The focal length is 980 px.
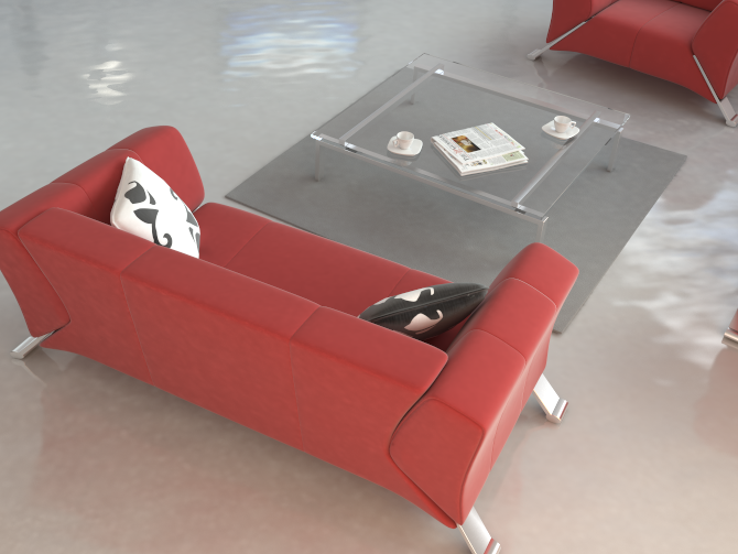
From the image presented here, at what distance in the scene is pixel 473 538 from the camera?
10.0 feet

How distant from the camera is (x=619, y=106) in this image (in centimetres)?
554

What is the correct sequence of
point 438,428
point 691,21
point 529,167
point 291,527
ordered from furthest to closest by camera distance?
point 691,21
point 529,167
point 291,527
point 438,428

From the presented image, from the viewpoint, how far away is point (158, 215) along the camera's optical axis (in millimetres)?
3339

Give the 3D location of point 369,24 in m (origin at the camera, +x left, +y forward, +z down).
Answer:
(0.00, 6.25, -1.62)

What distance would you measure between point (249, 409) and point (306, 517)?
15.6 inches

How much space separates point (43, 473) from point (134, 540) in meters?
0.43

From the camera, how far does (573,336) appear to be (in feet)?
13.0

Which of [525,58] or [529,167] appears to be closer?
[529,167]

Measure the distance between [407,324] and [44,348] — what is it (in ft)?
5.14

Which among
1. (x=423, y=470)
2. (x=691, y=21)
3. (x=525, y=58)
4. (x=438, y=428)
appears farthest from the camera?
(x=525, y=58)

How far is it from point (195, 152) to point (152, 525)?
2295mm

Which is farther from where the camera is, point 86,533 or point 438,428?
point 86,533

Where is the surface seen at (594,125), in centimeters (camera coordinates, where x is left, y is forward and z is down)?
(-108, 474, -73)

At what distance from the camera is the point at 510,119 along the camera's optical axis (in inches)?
187

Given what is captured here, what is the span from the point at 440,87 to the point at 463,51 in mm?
1145

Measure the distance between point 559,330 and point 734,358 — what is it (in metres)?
0.68

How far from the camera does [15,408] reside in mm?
3454

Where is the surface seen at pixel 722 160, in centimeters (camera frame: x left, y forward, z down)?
(-182, 512, -61)

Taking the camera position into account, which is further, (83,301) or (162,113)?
(162,113)

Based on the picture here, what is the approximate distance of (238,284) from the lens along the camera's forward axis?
9.57 feet

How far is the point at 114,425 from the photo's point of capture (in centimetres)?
342

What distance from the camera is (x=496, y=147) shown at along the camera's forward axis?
4.46 metres
